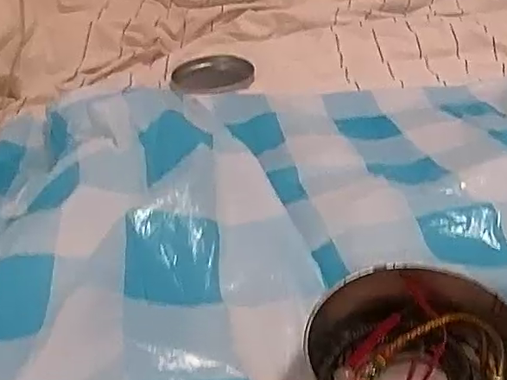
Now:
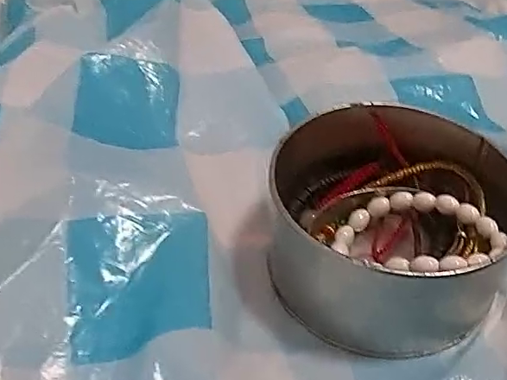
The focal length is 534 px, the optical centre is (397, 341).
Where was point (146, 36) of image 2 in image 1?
[184, 187]
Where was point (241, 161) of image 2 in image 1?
[278, 312]
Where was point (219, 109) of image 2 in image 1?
[257, 261]
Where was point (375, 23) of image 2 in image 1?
[403, 139]
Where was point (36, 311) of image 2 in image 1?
out of view
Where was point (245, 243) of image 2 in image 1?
out of view
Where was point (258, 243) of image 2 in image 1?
out of view
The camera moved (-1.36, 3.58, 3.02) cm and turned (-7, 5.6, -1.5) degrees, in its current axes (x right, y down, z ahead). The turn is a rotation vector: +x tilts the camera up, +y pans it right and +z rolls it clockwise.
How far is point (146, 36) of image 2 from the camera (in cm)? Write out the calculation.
Same point in image 1: (184, 187)
Lens distortion: too large to triangulate
Estimated depth ≈ 22.5 cm
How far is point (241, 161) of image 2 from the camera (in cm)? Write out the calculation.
Same point in image 1: (278, 312)
Lens distortion: too large to triangulate
Estimated depth ≈ 23.2 cm
